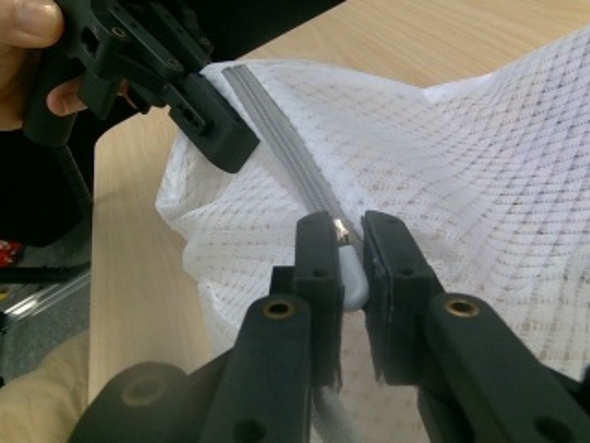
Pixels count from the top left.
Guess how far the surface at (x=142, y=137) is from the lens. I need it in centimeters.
40.7

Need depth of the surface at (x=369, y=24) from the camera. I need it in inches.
15.4

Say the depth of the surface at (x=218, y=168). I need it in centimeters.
17.0

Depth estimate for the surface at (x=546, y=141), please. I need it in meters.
0.200

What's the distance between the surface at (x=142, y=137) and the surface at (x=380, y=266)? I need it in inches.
14.9

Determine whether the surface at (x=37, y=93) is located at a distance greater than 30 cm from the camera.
no

